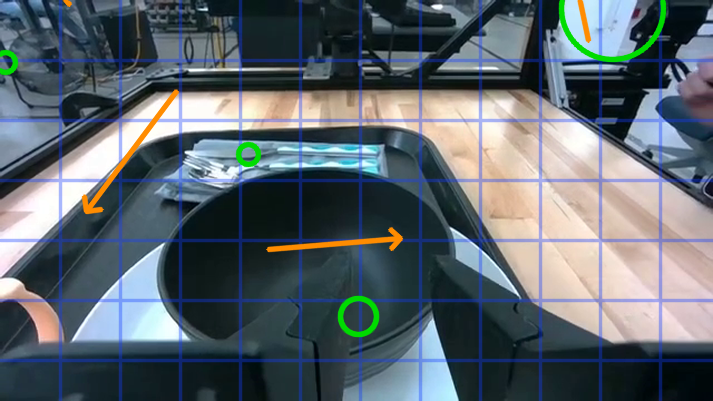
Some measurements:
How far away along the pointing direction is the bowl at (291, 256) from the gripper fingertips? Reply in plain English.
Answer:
Something like 5.3 inches.
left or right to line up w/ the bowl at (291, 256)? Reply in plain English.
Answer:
left
